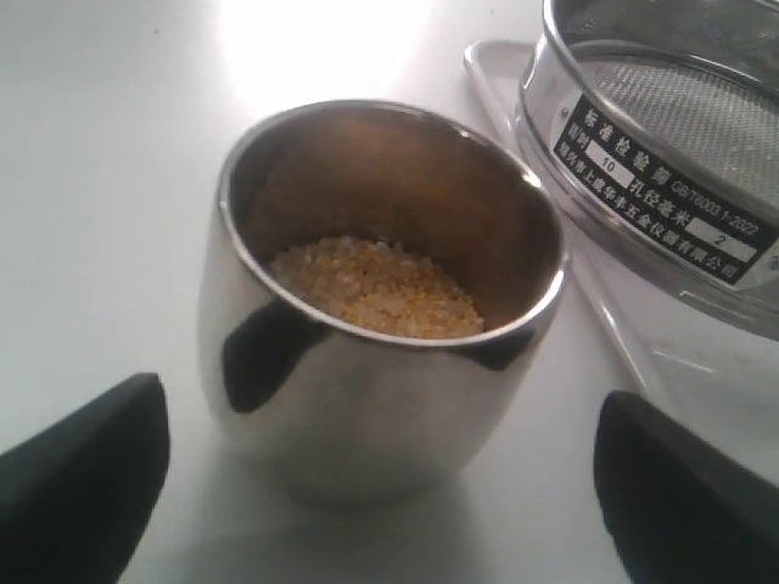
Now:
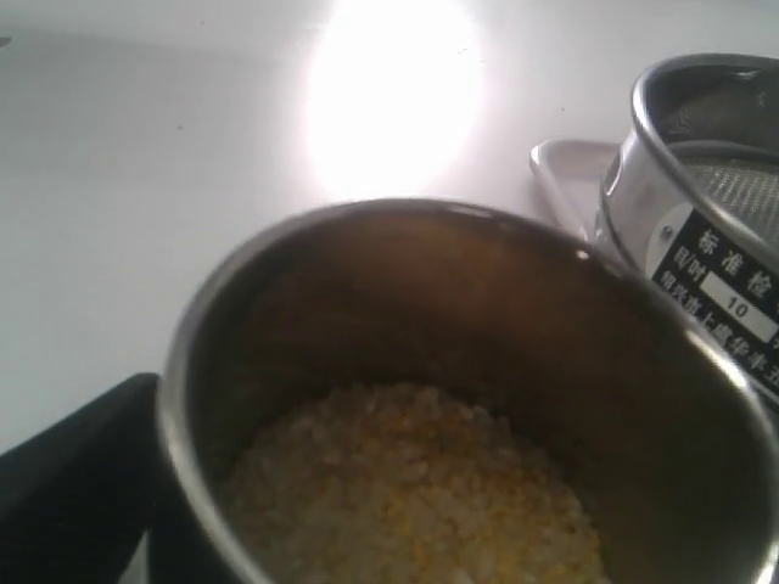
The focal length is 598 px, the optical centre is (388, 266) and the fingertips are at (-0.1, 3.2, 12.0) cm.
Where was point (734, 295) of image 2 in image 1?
[606, 155]
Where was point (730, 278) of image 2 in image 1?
[604, 143]
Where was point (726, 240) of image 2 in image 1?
[602, 115]
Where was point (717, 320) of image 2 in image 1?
[596, 175]
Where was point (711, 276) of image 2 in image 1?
[592, 144]
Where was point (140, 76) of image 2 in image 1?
out of view
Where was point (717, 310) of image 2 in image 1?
[596, 168]
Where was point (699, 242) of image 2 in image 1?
[585, 119]
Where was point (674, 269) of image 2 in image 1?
[568, 140]
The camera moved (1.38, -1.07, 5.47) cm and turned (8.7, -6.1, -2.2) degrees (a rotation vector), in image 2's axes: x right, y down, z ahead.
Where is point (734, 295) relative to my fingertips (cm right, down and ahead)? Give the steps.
Same point in image 1: (606, 155)
Lens distortion: small
Without the rotation = (606, 155) rotated by (-8.7, 6.1, 2.2) degrees = (680, 254)
Disparity in x = 680 - 734 = -54 px
Pixels from centre = 680 - 388 = 292 px
Depth = (focal length · move right - pixels from centre · move ahead) / disparity = (598 · 1.38 - 292 · 5.47) / (-54) = (825.24 - 1597.24) / (-54) = -772 / (-54) = 14.3 cm
Right of the camera = (x - centre x) · depth / focal length = (734 - 388) · 14.3 / 598 = 8.3 cm
Down from the camera = (y - centre y) · depth / focal length = (295 - 266) · 14.3 / 598 = 0.7 cm
From the fingertips = (right, down, depth) - fingertips = (8.3, 0.7, 14.3) - (-0.1, 3.2, 12.0) = (8.4, -2.5, 2.3) cm
If I closed now, would that point be between the fingertips? no
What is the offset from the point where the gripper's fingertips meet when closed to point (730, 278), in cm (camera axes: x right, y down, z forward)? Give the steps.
Same point in image 1: (604, 143)
Lens distortion: small
Without the rotation = (604, 143) rotated by (-8.7, 6.1, 2.2) degrees = (677, 242)
Disparity in x = 677 - 730 = -53 px
Pixels from centre = 677 - 388 = 289 px
Depth = (focal length · move right - pixels from centre · move ahead) / disparity = (598 · 1.38 - 289 · 5.47) / (-53) = (825.24 - 1580.83) / (-53) = -755.59 / (-53) = 14.3 cm
Right of the camera = (x - centre x) · depth / focal length = (730 - 388) · 14.3 / 598 = 8.2 cm
Down from the camera = (y - centre y) · depth / focal length = (278 - 266) · 14.3 / 598 = 0.3 cm
From the fingertips = (right, down, depth) - fingertips = (8.2, 0.3, 14.3) - (-0.1, 3.2, 12.0) = (8.3, -2.9, 2.3) cm
If I closed now, would that point be between the fingertips? no
